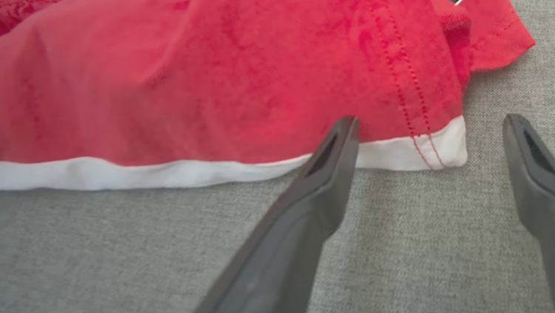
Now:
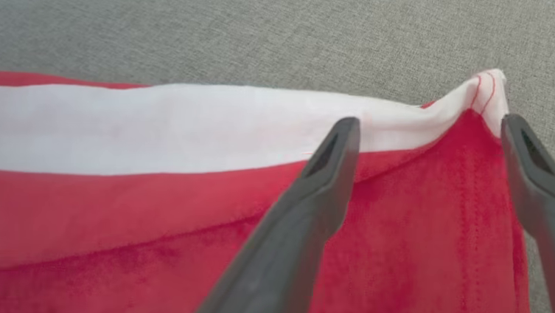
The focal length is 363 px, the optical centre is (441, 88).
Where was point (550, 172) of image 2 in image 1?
on the gripper
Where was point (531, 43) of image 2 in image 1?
out of view
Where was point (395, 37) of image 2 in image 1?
out of view
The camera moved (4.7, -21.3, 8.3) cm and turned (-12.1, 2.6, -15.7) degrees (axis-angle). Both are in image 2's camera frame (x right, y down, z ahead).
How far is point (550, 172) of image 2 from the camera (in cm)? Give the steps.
Match in image 1: it moves with the camera, so can't triangulate
Depth ≈ 8.6 cm
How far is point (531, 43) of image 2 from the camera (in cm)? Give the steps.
Match in image 1: out of view, so can't triangulate
Depth ≈ 19.2 cm
